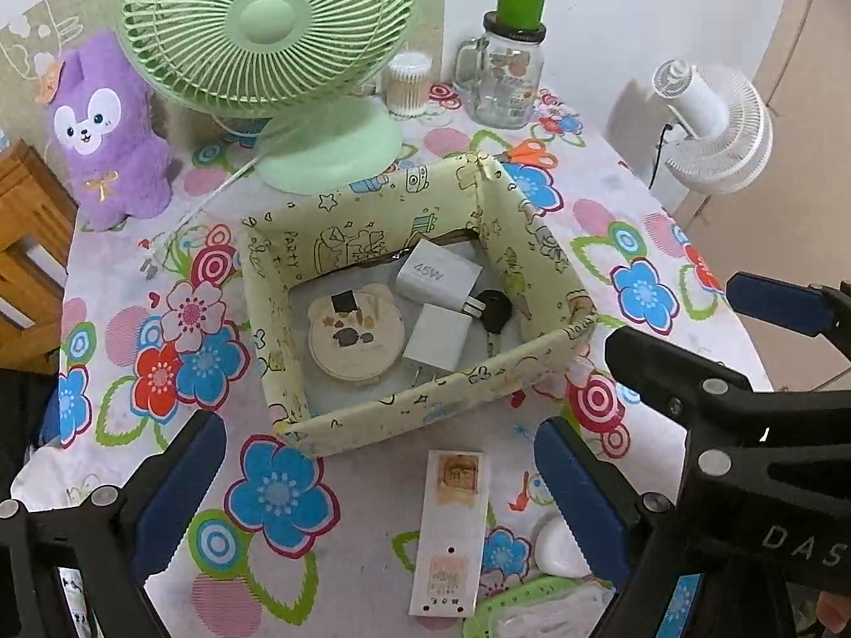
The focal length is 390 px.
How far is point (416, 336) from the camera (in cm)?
28.2
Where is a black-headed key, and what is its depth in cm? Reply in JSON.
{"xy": [495, 309], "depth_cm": 31.2}
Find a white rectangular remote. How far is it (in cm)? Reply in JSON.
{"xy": [452, 530], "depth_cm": 22.6}
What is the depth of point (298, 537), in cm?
24.5
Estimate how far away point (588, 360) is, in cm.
29.7
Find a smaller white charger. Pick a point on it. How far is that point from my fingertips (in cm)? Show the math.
Where the fingertips would meet: at (376, 406), depth ≈ 13.1 cm
Smaller white charger: at (438, 338), depth ≈ 27.9 cm
Forward = object depth − fingertip depth = 27.9 − 13.1 = 14.8 cm
Right of the fingertips ≈ 4.4 cm
Down from the fingertips ≈ -1.0 cm
Straight-line distance = √(forward² + right² + down²) = √(14.8² + 4.4² + (-1.0)²) = 15.5 cm
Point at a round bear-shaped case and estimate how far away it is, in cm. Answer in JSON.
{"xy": [356, 338], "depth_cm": 29.7}
